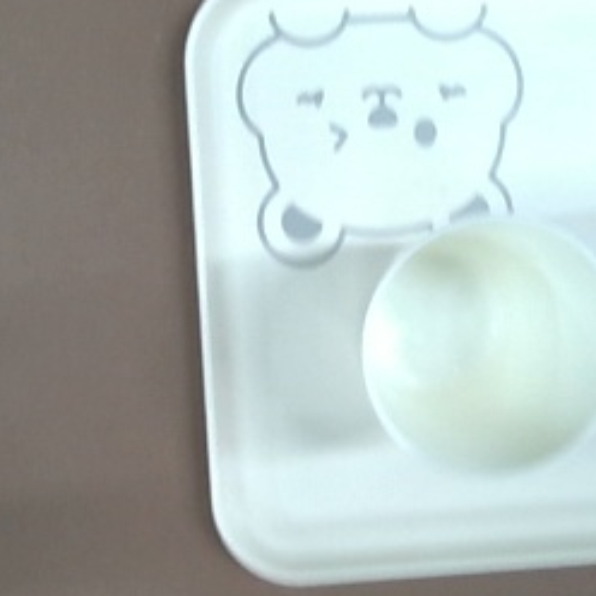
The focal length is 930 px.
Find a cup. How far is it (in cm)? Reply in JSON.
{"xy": [491, 337], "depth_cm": 34.8}
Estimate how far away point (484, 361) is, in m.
0.349
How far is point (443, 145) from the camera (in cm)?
33.9
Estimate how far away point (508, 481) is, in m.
0.355
